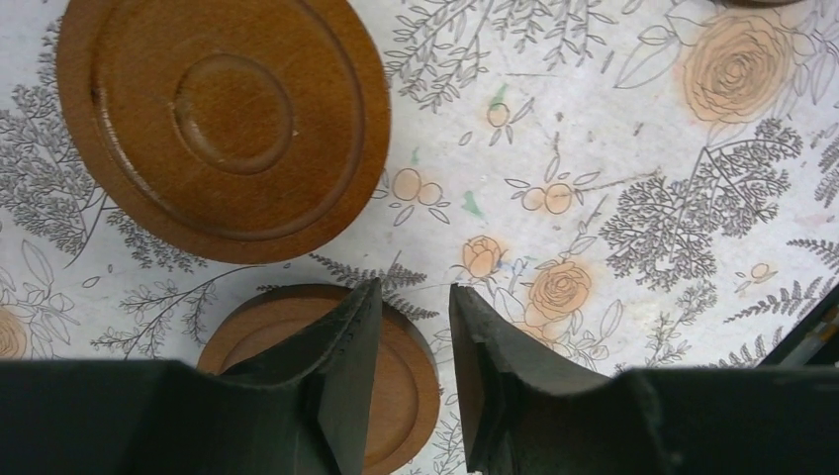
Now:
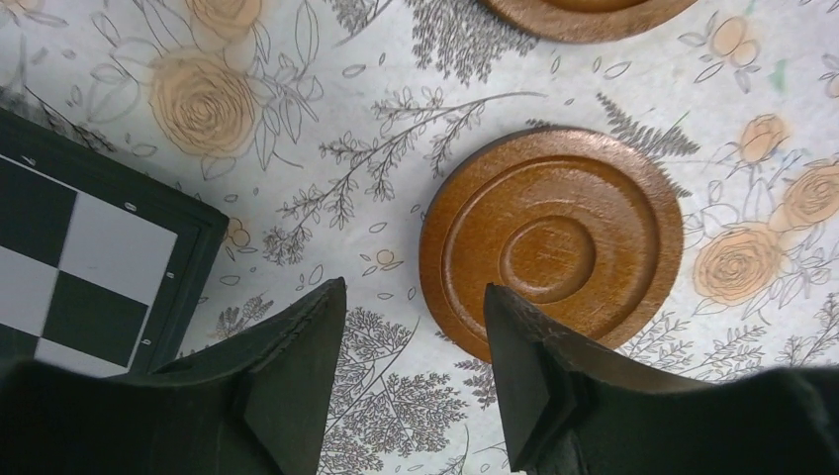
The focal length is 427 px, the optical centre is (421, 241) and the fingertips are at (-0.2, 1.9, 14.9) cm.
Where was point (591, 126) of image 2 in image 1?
[316, 280]
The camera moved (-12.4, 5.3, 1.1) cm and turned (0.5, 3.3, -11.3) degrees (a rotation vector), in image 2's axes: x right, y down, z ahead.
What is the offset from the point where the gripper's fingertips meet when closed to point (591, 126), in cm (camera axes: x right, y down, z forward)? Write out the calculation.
In image 1: (316, 280)
Lens distortion: small
Corrected for the turn = (316, 280) rotated by (-0.5, -3.3, 11.3) degrees = (283, 260)
Disparity in x = 283 - 591 = -308 px
Pixels from centre = 283 - 421 = -138 px
Depth = (focal length × move right - pixels from centre × move ahead) / disparity = (427 × (-12.4) - (-138) × 1.1) / (-308) = (-5294.8 - (-151.8)) / (-308) = -5143 / (-308) = 16.7 cm
Right of the camera = (x - centre x) × depth / focal length = (591 - 421) × 16.7 / 427 = 6.6 cm
Down from the camera = (y - centre y) × depth / focal length = (126 - 241) × 16.7 / 427 = -4.5 cm
Offset = (right, down, depth) - fingertips = (6.6, -4.5, 16.7) - (-0.2, 1.9, 14.9) = (6.8, -6.4, 1.8) cm
Between the fingers? no
